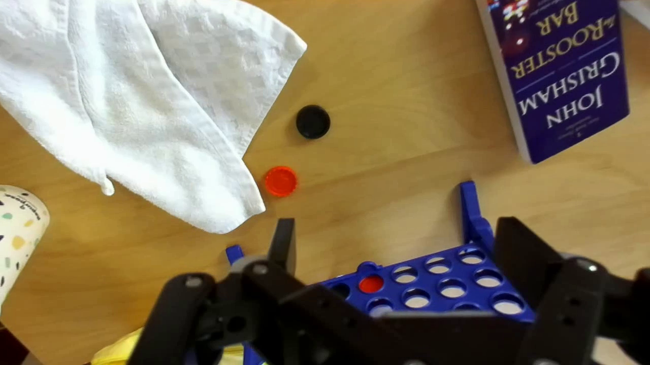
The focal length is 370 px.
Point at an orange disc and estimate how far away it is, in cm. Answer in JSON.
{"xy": [280, 180], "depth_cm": 36.9}
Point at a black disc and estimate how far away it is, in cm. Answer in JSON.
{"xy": [313, 121], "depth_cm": 34.2}
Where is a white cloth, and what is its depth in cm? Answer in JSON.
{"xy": [153, 102], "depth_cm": 30.0}
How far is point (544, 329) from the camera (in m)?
0.08
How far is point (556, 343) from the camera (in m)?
0.08
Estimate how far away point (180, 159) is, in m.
0.33
